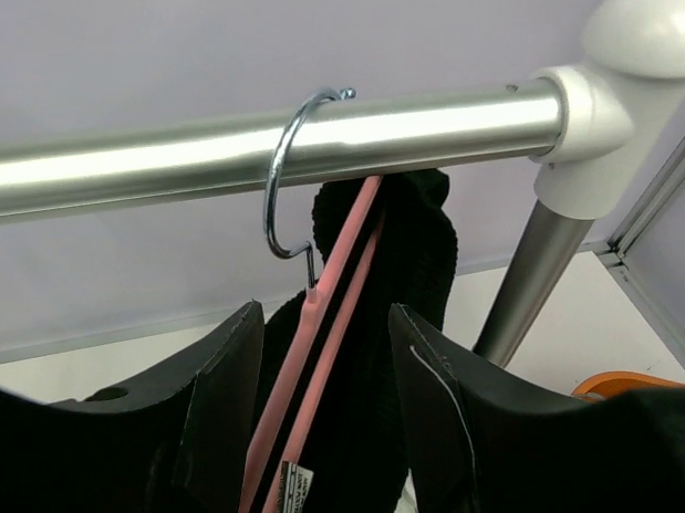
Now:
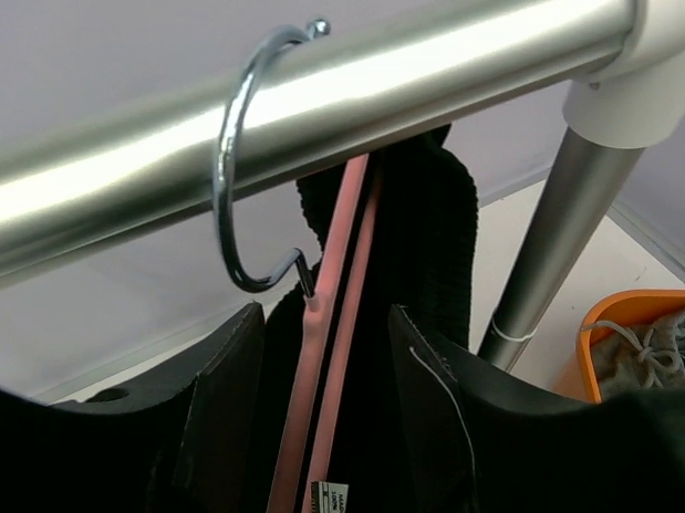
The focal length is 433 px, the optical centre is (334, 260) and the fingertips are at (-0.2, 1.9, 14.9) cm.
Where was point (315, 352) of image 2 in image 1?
[307, 337]
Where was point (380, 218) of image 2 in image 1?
[379, 248]
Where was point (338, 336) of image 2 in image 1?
[330, 334]
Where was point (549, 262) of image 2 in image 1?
[519, 306]
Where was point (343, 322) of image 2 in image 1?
[337, 324]
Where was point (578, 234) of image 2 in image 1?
[540, 285]
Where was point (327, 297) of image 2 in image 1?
[323, 296]
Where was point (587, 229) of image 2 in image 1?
[547, 282]
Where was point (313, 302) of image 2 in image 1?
[312, 294]
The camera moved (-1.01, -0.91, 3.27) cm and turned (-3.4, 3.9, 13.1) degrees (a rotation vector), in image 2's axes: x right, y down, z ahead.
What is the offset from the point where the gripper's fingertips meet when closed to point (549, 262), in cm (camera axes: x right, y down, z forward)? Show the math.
Match in image 1: (519, 306)
Lens distortion: small
Without the rotation = (519, 306) rotated by (3.4, -3.9, -13.1) degrees = (488, 241)
Parallax in x = 488 − 549 = -61 px
Pixels from centre = 488 − 334 = 154 px
Depth = (focal length × move right − pixels from centre × move ahead) / parallax = (433 × (-1.01) − 154 × 3.27) / (-61) = (-437.33 − 503.58) / (-61) = -940.91 / (-61) = 15.4 cm
Right of the camera = (x − centre x) × depth / focal length = (549 − 334) × 15.4 / 433 = 7.6 cm
Down from the camera = (y − centre y) × depth / focal length = (262 − 260) × 15.4 / 433 = 0.1 cm
Offset = (right, down, depth) − fingertips = (7.6, 0.1, 15.4) − (-0.2, 1.9, 14.9) = (7.8, -1.8, 0.5) cm
Between the fingers? no
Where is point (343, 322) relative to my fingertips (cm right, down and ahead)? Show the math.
Match in image 1: (337, 324)
Lens distortion: small
Without the rotation = (337, 324) rotated by (3.4, -3.9, -13.1) degrees = (319, 299)
Parallax in x = 319 − 343 = -24 px
Pixels from centre = 319 − 334 = -15 px
Depth = (focal length × move right − pixels from centre × move ahead) / parallax = (433 × (-1.01) − (-15) × 3.27) / (-24) = (-437.33 − (-49.05)) / (-24) = -388.28 / (-24) = 16.2 cm
Right of the camera = (x − centre x) × depth / focal length = (343 − 334) × 16.2 / 433 = 0.3 cm
Down from the camera = (y − centre y) × depth / focal length = (322 − 260) × 16.2 / 433 = 2.3 cm
Offset = (right, down, depth) − fingertips = (0.3, 2.3, 16.2) − (-0.2, 1.9, 14.9) = (0.5, 0.4, 1.3) cm
Between the fingers? maybe
